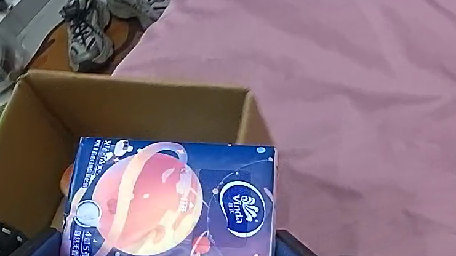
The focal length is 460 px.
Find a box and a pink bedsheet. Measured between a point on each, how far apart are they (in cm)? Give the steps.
Box: at (156, 213), depth ~ 13.0 cm
Pink bedsheet: at (402, 46), depth ~ 31.6 cm
Gap across the image ~ 20.4 cm
Depth gap = 31.6 - 13.0 = 18.6 cm
Distance = sqrt(gap across the image**2 + depth gap**2) = sqrt(20.4**2 + 18.6**2) = 27.6 cm
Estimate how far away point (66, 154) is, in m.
0.339
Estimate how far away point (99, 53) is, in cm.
108.0
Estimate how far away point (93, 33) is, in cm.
108.6
